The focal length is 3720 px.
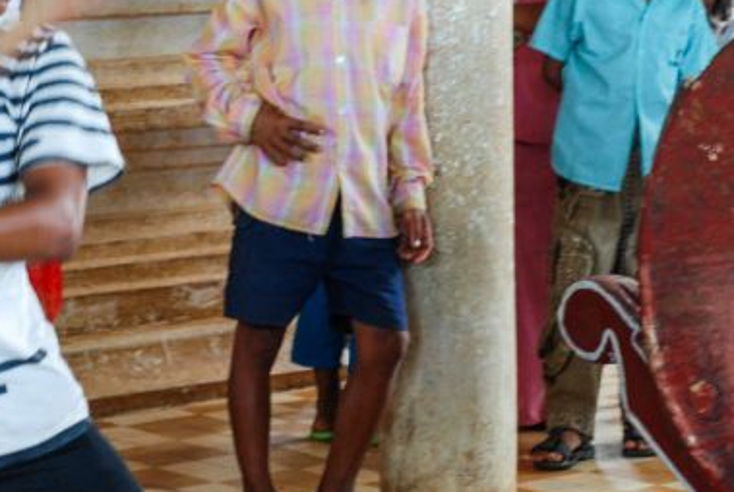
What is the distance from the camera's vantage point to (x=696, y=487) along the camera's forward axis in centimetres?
588

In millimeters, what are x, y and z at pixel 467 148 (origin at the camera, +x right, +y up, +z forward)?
(240, 233, 8852)

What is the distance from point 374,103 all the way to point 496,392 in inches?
34.5

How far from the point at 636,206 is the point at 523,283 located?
0.70 m

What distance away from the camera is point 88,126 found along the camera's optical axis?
5.21 meters

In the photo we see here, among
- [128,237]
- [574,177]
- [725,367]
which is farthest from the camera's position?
[128,237]

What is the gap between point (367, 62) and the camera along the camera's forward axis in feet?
27.8

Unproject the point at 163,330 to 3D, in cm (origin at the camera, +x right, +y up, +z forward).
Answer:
(-64, -26, 1163)

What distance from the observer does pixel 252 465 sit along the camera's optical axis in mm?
8533

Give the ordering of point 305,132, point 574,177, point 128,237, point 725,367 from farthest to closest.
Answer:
1. point 128,237
2. point 574,177
3. point 305,132
4. point 725,367

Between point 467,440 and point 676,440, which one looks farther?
point 467,440

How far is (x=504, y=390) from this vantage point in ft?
29.6

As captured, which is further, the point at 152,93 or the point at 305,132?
the point at 152,93

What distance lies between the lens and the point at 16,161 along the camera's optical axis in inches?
208

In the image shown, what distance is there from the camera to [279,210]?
8411 millimetres

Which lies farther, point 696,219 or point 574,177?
point 574,177

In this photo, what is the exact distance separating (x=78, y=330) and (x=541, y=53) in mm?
1932

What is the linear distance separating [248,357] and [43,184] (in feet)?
11.2

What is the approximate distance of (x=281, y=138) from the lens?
8.30 metres

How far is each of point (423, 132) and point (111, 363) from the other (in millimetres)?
2866

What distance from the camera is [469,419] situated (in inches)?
351

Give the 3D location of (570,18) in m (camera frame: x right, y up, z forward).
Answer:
(0.54, 0.61, 9.89)

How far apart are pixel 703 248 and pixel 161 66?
6.69 meters
